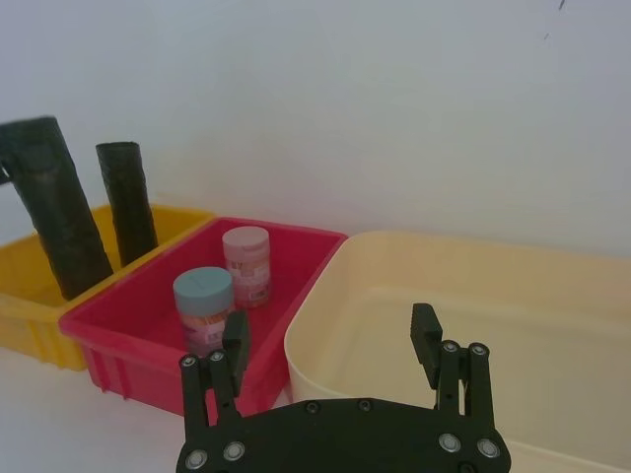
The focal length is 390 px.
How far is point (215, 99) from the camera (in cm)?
50.0
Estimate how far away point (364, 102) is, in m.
0.434
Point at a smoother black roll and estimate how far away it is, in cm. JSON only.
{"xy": [128, 203], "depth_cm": 43.8}
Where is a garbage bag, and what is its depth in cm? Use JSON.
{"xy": [55, 216], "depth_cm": 34.0}
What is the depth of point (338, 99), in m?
0.443
